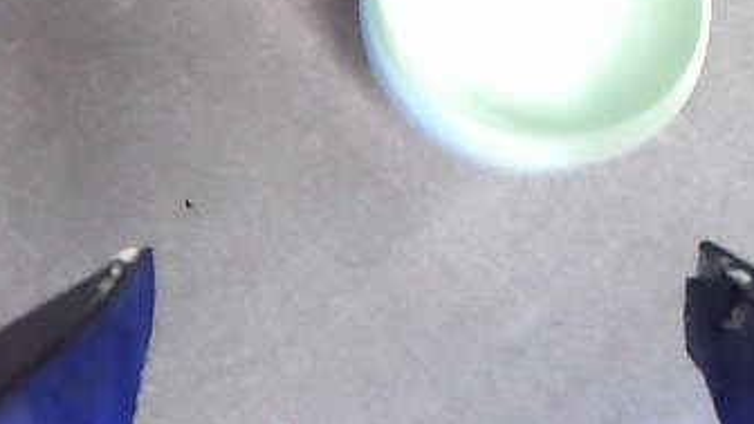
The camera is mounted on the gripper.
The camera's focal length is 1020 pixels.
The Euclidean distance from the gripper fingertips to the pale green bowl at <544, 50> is 32.2 cm.
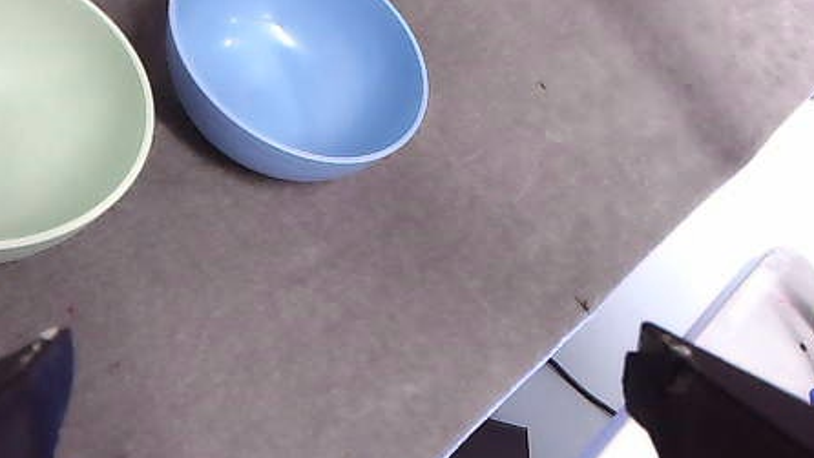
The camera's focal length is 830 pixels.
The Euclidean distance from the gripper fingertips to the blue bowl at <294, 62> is 34.3 cm.
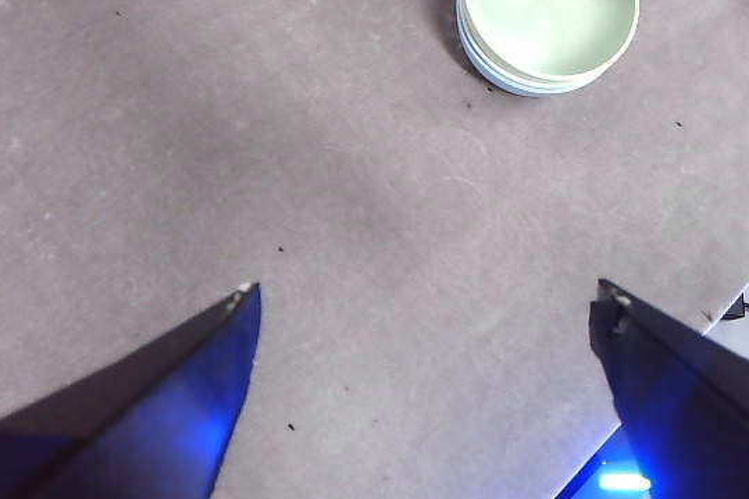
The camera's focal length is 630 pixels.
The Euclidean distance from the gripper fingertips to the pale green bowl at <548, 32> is 44.0 cm.
